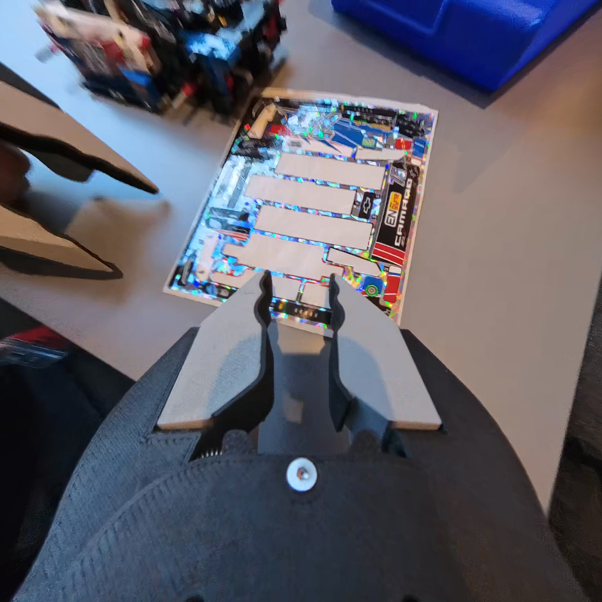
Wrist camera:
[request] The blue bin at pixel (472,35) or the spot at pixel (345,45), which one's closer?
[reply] The blue bin at pixel (472,35) is nearer the lens.
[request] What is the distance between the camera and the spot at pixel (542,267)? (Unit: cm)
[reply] It's 15.9 centimetres away.
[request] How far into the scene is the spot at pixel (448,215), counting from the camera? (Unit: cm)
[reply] Roughly 17.6 centimetres from the viewpoint.
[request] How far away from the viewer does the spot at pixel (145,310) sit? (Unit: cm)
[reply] Roughly 17.5 centimetres from the viewpoint.
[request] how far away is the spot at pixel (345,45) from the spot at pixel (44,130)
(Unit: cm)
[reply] Best guess: 25.2 centimetres.
